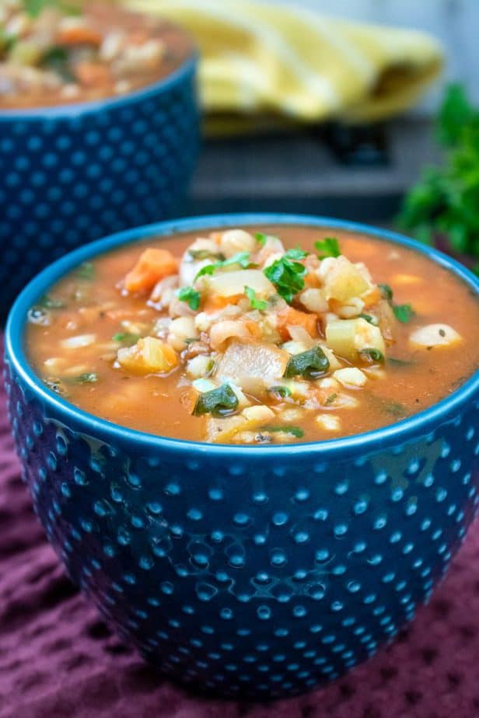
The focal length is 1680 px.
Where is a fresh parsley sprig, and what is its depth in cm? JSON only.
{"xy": [288, 273], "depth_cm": 44.5}
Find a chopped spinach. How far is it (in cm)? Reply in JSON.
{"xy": [216, 402], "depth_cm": 41.4}
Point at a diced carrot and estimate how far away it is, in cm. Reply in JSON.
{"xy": [151, 270], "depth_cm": 47.2}
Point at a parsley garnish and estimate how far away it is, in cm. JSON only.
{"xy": [226, 263], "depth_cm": 45.9}
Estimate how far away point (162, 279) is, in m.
0.47
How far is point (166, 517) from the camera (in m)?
0.41
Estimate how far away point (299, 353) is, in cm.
42.7
